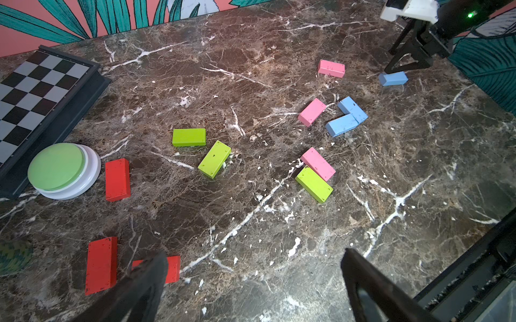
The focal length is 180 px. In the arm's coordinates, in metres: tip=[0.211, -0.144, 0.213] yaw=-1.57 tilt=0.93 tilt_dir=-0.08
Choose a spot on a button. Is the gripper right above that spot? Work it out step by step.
Button: at (56, 167)
Where the gripper would land: (240, 252)
Offset right in the picture ≈ -0.279 m
Offset up in the picture ≈ 0.108 m
Picture right, in the arm's axes = (cos(yaw), sin(yaw)) = (cos(-1.57), sin(-1.57)) = (0.001, -1.000)
Picture up, in the arm's axes = (-sin(yaw), cos(yaw)) = (1.000, 0.001)
Move = offset right × picture right + offset up × picture up = -0.279 × (0.001, -1.000) + 0.108 × (1.000, 0.001) = (0.108, 0.279) m
New position = tip + move = (0.211, -0.144) + (0.108, 0.279) = (0.319, 0.135) m
Distance to move = √(0.108² + 0.279²) = 0.299 m
Lined up (within 0.02 m)? 0.299 ≥ 0.02, so no
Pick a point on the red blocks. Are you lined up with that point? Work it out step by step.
Red blocks: at (117, 180)
Where the gripper would land: (240, 252)
Offset right in the picture ≈ -0.200 m
Offset up in the picture ≈ 0.099 m
Picture right, in the arm's axes = (cos(yaw), sin(yaw)) = (cos(-1.57), sin(-1.57)) = (0.001, -1.000)
Picture up, in the arm's axes = (-sin(yaw), cos(yaw)) = (1.000, 0.001)
Move = offset right × picture right + offset up × picture up = -0.200 × (0.001, -1.000) + 0.099 × (1.000, 0.001) = (0.099, 0.200) m
New position = tip + move = (0.211, -0.144) + (0.099, 0.200) = (0.310, 0.056) m
Distance to move = √(0.099² + 0.200²) = 0.223 m
Lined up (within 0.02 m)? 0.223 ≥ 0.02, so no
